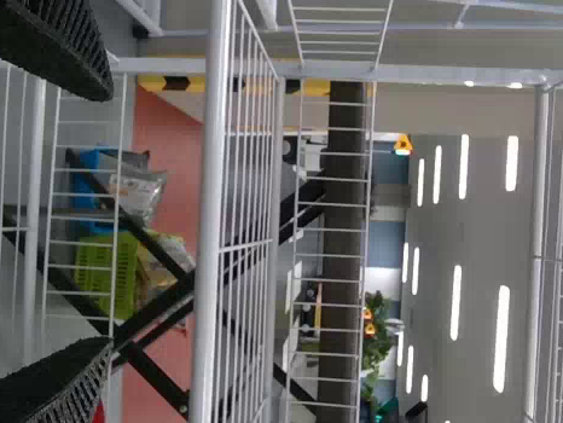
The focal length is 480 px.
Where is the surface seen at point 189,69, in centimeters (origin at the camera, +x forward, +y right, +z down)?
(51.7, -9.9, -15.3)

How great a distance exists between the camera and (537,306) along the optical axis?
0.492m

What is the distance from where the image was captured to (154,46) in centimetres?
162.6

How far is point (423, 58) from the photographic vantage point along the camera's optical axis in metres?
1.471

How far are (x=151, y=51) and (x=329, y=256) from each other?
1.349m

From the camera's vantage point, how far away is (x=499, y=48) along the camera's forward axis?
1.432m

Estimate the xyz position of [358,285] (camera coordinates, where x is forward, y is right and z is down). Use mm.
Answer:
(512, 84, 81)

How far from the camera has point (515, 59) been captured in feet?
4.671

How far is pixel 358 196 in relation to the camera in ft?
1.674

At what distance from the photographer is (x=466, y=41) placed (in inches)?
56.96

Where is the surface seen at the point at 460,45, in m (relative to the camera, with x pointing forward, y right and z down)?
(1.450, 0.557, -0.516)

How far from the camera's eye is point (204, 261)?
0.268m

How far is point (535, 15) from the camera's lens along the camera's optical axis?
1.419m
